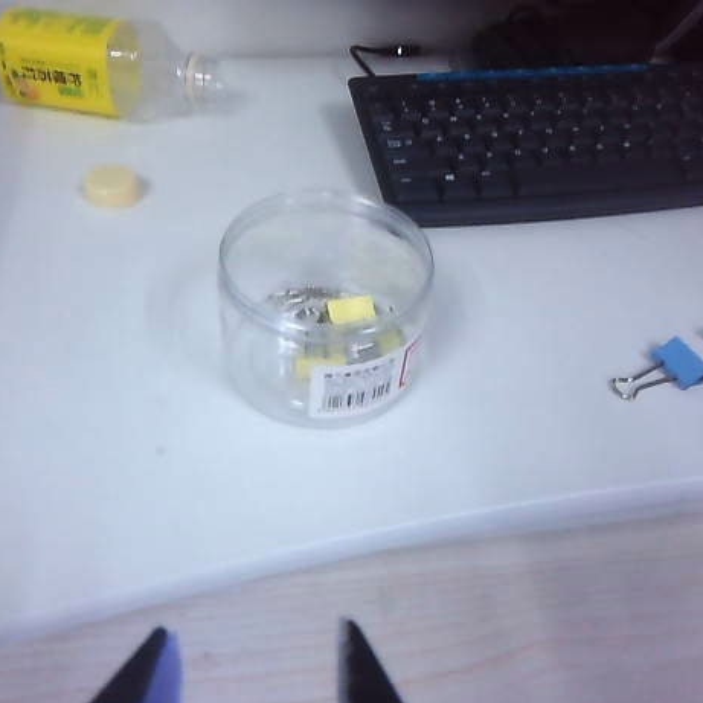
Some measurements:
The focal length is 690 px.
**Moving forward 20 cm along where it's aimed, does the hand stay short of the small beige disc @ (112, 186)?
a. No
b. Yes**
b

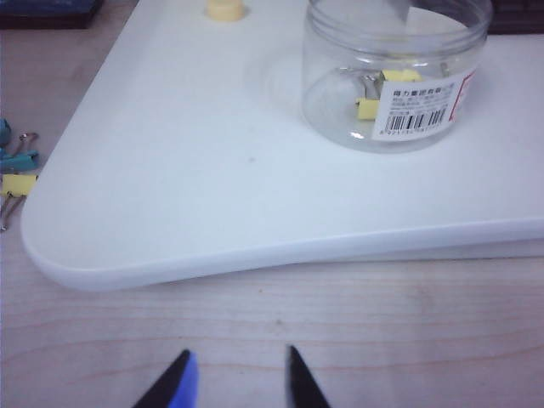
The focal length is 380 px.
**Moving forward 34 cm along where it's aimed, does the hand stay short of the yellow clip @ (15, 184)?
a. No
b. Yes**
a

